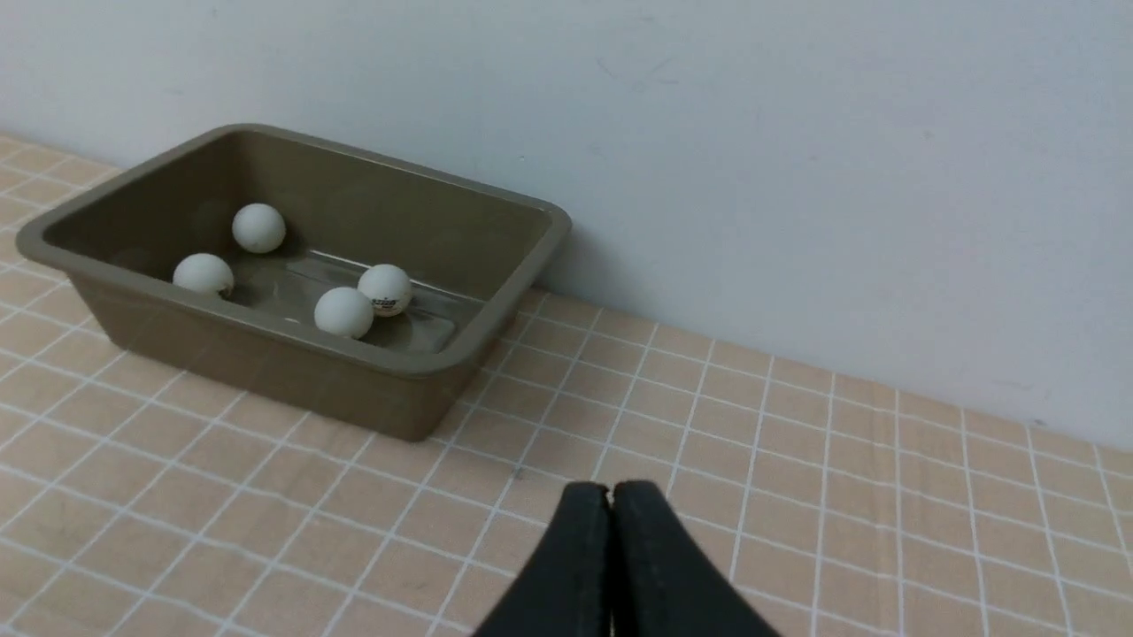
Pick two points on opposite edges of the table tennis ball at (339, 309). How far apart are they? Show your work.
Actual span ~ 3.9 cm
Edge pixels: (318, 302), (372, 320)
Span in the image = sqrt((372 - 318)**2 + (320 - 302)**2) = 57 px
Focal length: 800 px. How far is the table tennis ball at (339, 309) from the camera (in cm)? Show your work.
Depth = focal length * actual span / span in the image = 800 * 3.9 / 57 = 54.7 cm
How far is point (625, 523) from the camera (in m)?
0.100
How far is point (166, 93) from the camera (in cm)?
69.6
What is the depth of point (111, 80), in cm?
70.8
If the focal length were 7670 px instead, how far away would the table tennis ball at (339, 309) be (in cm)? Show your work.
Depth = focal length * actual span / span in the image = 7670 * 3.9 / 57 = 524.8 cm
